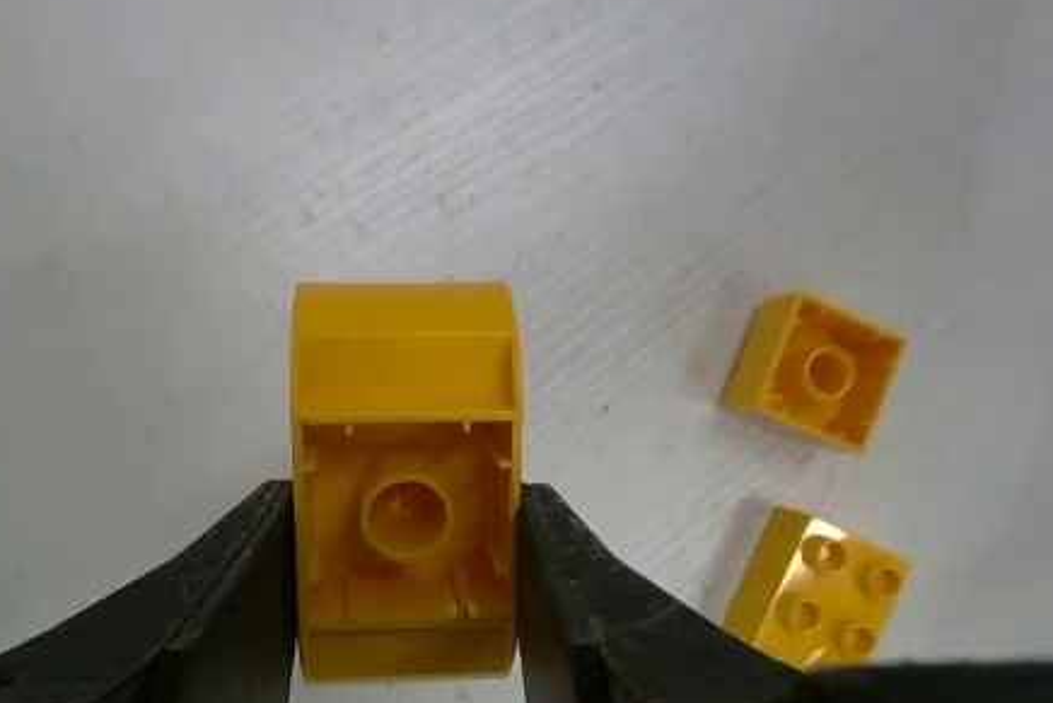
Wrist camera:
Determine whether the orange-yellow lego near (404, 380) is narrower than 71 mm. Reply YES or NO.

YES

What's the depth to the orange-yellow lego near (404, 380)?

131 mm

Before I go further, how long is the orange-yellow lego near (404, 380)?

58 mm

